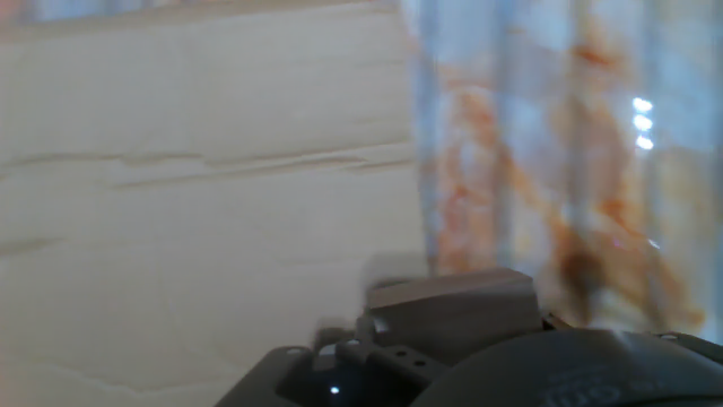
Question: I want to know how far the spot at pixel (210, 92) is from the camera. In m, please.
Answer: 0.286

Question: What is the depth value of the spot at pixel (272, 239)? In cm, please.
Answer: 28.9

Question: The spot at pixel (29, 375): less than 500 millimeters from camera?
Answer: Yes.

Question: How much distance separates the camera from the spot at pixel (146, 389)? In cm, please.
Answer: 28.5

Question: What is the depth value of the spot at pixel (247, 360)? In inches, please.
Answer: 11.3

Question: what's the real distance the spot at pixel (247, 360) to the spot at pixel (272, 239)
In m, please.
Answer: 0.069

